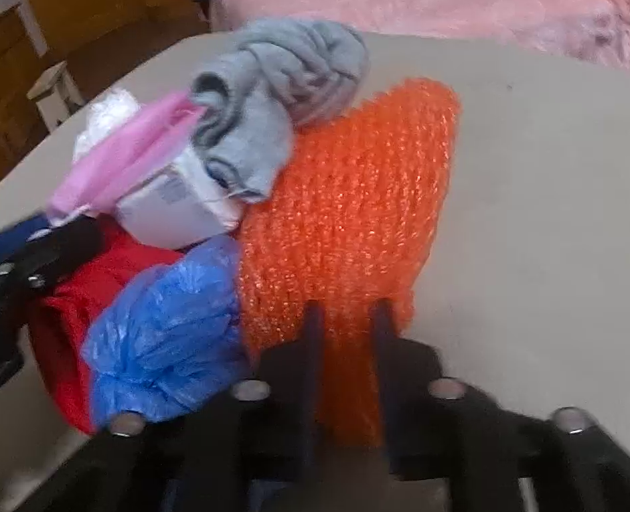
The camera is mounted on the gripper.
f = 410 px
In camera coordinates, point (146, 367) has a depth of 10.7cm.
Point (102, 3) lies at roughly 268.6cm from the camera.
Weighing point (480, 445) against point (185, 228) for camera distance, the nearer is point (480, 445).
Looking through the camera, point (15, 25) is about 148.9cm away.
